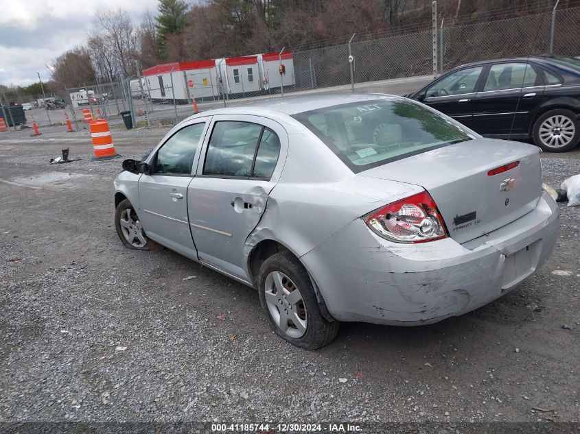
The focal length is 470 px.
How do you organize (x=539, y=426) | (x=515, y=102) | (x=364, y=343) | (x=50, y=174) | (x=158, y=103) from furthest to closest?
(x=158, y=103) > (x=50, y=174) > (x=515, y=102) > (x=364, y=343) > (x=539, y=426)

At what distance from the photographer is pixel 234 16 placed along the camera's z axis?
4916cm

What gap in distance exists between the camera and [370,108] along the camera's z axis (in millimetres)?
3662

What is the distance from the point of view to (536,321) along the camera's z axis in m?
3.23

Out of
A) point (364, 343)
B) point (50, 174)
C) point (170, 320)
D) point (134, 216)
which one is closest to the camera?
point (364, 343)

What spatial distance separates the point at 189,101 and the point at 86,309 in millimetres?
27661

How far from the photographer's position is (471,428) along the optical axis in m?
2.39

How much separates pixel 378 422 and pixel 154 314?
88.6 inches

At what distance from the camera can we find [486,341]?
3.08 meters

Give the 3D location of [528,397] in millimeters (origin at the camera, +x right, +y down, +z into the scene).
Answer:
(1302, 987, 2557)

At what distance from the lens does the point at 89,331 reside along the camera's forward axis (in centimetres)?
388

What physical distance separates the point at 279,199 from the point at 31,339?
2483 millimetres

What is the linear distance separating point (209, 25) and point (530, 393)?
52492 millimetres

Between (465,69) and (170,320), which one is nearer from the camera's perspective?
(170,320)

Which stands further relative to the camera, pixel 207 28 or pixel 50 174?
pixel 207 28

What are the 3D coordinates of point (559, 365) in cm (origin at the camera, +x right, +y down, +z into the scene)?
(160, 88, 278)

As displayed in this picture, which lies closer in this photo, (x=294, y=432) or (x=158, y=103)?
(x=294, y=432)

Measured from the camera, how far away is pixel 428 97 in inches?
355

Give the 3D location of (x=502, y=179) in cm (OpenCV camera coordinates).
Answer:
(130, -23, 287)

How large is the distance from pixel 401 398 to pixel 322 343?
2.14 feet

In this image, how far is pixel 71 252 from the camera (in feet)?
19.4

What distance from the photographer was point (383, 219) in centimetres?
256

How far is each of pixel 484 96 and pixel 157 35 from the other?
70.4 meters
